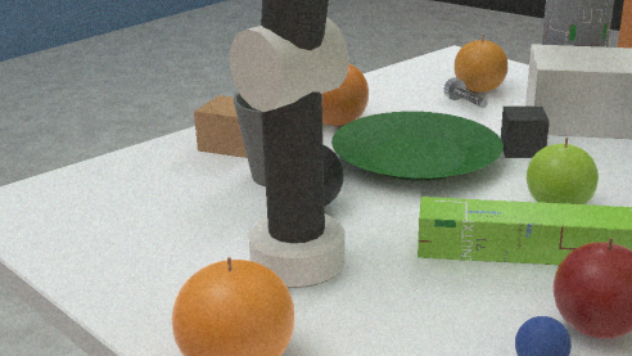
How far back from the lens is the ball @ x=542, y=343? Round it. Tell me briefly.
About 55 cm from the camera.
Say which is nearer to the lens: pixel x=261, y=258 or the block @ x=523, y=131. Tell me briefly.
Pixel x=261, y=258, it seems.
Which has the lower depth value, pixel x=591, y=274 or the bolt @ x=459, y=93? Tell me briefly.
Pixel x=591, y=274 is nearer the lens.
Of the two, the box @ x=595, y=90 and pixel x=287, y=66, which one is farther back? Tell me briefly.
The box @ x=595, y=90, I'd say.
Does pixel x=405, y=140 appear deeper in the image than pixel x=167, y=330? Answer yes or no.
Yes.
